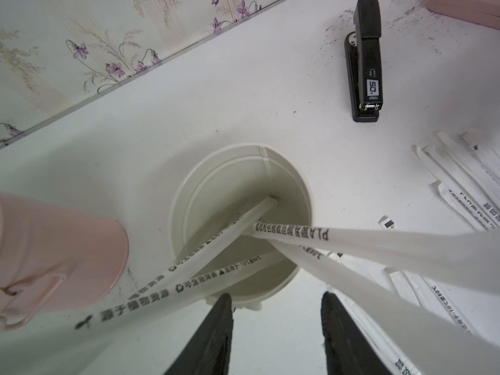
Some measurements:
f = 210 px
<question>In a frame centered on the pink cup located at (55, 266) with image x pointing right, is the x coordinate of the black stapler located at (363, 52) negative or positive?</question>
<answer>positive</answer>
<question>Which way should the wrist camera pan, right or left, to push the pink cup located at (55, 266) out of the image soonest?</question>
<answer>right</answer>
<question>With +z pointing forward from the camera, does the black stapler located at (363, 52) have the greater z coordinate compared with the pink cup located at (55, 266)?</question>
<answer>yes</answer>
